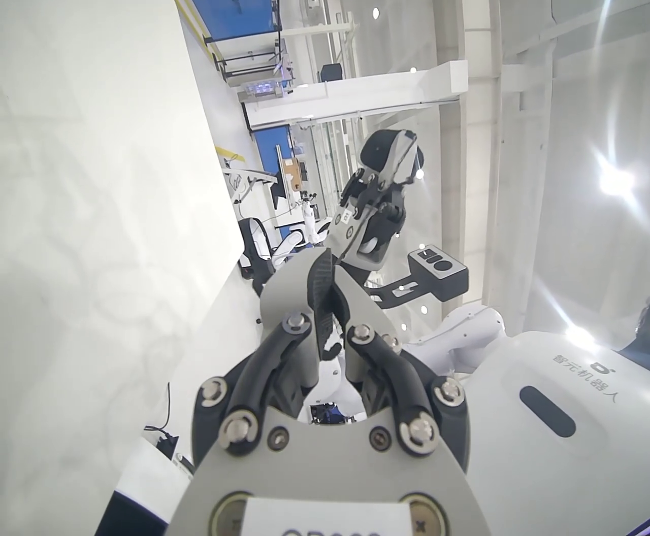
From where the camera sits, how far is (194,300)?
1.066ft

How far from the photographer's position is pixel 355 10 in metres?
4.213

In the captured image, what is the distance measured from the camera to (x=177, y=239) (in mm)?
319

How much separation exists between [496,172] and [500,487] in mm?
4713

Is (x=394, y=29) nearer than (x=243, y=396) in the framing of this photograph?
No

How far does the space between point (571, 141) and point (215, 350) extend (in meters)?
4.560

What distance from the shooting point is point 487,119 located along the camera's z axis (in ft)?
12.025

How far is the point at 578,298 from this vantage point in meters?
3.124

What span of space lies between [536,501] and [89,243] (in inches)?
18.52

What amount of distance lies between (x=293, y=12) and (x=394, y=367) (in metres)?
6.233

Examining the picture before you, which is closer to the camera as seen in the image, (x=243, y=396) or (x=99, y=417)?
(x=243, y=396)

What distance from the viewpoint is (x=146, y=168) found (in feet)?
0.920

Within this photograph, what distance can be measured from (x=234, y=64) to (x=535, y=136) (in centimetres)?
474.4

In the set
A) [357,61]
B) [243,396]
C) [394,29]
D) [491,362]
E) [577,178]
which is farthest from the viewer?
[357,61]

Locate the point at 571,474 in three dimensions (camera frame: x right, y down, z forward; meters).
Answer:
(0.239, 0.206, 0.207)

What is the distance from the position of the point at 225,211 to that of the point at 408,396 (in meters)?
0.582

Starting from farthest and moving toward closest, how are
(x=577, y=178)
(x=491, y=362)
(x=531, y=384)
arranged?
1. (x=577, y=178)
2. (x=491, y=362)
3. (x=531, y=384)

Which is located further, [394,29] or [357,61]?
[357,61]

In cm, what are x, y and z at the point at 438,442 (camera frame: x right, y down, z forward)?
(2.6, 4.2, 5.7)

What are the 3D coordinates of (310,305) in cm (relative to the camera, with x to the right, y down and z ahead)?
(-0.9, 1.6, 10.3)

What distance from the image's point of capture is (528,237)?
11.792 feet

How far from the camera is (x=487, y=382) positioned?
0.329m

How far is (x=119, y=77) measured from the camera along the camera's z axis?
0.834 ft
